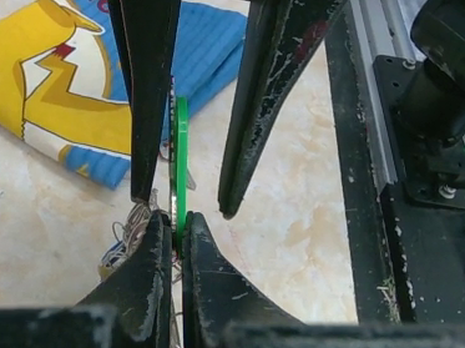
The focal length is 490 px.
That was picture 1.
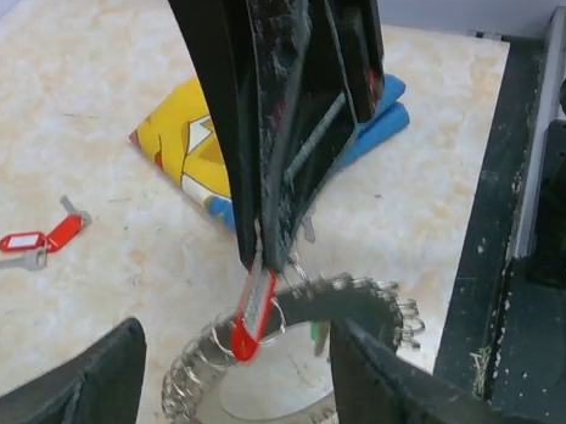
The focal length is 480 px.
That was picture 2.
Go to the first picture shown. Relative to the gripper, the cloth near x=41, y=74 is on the left.
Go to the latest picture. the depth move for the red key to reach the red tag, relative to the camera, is closer
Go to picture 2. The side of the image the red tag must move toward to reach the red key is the left.
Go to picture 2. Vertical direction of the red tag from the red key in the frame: down
